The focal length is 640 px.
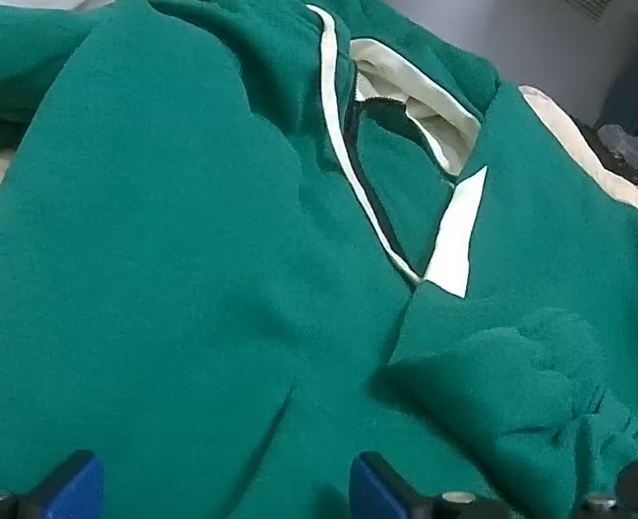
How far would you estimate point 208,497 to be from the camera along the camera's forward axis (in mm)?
171

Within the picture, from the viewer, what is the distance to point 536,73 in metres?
2.44

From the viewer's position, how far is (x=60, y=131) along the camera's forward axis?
8.76 inches

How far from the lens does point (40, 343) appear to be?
0.567ft

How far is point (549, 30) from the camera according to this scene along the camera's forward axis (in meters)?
2.34

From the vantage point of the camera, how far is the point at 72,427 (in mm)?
164

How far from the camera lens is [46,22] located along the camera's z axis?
0.954 feet

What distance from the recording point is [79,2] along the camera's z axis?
1.710 feet
